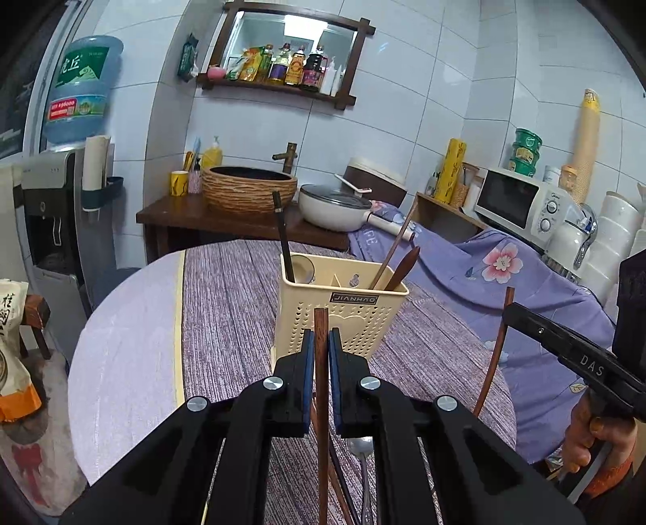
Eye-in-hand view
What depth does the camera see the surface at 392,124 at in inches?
43.7 in
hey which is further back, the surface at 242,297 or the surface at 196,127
the surface at 196,127
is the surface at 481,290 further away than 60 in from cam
no
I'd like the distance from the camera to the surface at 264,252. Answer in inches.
24.4 in
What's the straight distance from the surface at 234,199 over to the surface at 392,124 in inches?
36.2 in
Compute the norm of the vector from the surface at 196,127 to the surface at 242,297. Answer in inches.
40.4 in
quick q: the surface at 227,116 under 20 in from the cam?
no
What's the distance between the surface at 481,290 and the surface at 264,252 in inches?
27.4 in
